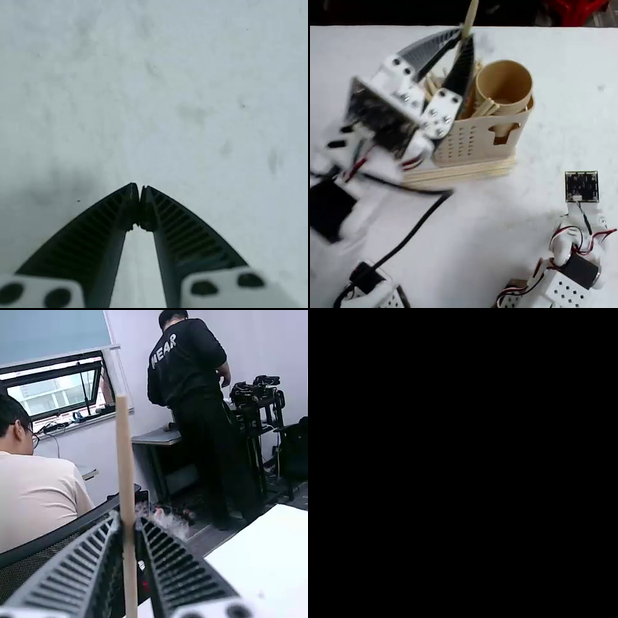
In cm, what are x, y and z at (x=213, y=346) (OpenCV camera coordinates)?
(28.9, -57.4, 144.7)

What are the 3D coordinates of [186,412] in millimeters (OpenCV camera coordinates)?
(172, -276, 1565)

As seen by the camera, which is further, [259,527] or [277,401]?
[277,401]

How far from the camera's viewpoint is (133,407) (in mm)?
2109

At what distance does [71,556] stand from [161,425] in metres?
2.182

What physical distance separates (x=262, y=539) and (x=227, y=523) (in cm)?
118.6

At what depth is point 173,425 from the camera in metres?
2.100

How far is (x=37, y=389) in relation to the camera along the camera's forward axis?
1.813 metres

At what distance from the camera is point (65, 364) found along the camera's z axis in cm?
187.6

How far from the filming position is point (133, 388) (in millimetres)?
2069

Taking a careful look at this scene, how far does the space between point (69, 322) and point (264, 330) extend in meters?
1.347

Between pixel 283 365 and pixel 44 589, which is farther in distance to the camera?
pixel 283 365

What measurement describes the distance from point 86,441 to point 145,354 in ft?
2.558

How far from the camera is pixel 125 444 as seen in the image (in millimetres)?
125

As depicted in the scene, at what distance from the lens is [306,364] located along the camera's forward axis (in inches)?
78.13

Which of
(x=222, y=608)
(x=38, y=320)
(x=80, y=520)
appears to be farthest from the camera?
(x=38, y=320)

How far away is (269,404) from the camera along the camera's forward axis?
1752mm

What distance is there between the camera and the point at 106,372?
6.659ft

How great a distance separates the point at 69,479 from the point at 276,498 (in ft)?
4.649

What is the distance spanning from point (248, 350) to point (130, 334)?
2.943ft

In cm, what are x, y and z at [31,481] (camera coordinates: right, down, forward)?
(-30.9, 4.3, 72.3)

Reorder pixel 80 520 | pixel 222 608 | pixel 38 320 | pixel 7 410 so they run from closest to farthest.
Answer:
pixel 222 608 < pixel 80 520 < pixel 7 410 < pixel 38 320

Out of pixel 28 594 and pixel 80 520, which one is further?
pixel 80 520
